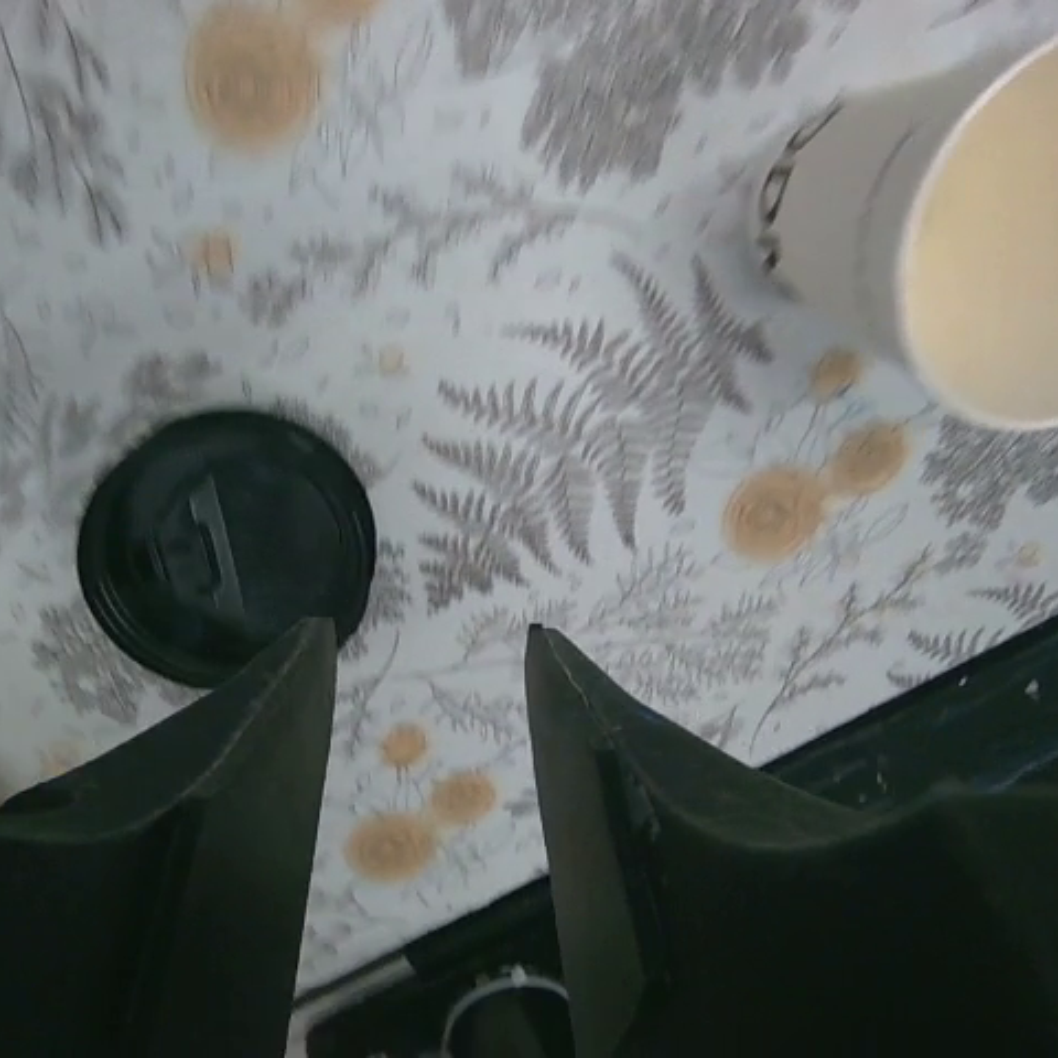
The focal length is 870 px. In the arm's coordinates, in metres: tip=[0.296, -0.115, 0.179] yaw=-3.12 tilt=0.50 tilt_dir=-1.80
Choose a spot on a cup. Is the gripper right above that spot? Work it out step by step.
Cup: pixel (995, 247)
Where the gripper would land: (371, 409)
Gap right in the image ≈ 0.154 m
Gap up in the image ≈ 0.059 m
Image right, in the arm's axes = (cos(yaw), sin(yaw)) = (cos(-3.12), sin(-3.12)) = (-1.000, -0.022)
Image up, in the arm's axes = (-sin(yaw), cos(yaw)) = (0.022, -1.000)
Move = gap right · image right + gap up · image up = 0.154 · (-1.000, -0.022) + 0.059 · (0.022, -1.000) = (-0.153, -0.062) m
New position = tip + move = (0.296, -0.115) + (-0.153, -0.062) = (0.143, -0.177) m
Length of the move = √((-0.153)² + (-0.062)²) = 0.165 m
Lined up (within 0.02 m)? 0.165 ≥ 0.02, so no
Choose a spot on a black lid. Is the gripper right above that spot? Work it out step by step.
Black lid: pixel (230, 530)
Where the gripper would land: (371, 409)
Gap right in the image ≈ -0.049 m
Gap up in the image ≈ -0.033 m
Image right, in the arm's axes = (cos(yaw), sin(yaw)) = (cos(-3.12), sin(-3.12)) = (-1.000, -0.022)
Image up, in the arm's axes = (-sin(yaw), cos(yaw)) = (0.022, -1.000)
Move = gap right · image right + gap up · image up = -0.049 · (-1.000, -0.022) + (-0.033) · (0.022, -1.000) = (0.048, 0.034) m
New position = tip + move = (0.296, -0.115) + (0.048, 0.034) = (0.344, -0.081) m
Length of the move = √(0.048² + 0.034²) = 0.059 m
Lined up (within 0.02 m)? 0.059 ≥ 0.02, so no
